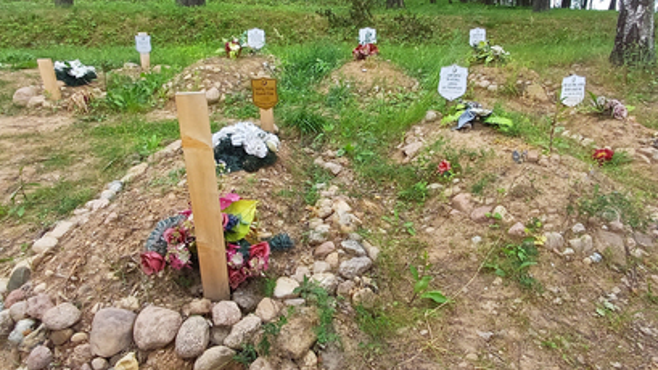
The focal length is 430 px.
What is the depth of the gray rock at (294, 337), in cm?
179.9
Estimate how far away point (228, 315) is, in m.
1.83
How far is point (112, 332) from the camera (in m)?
1.77
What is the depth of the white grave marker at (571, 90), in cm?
347.9
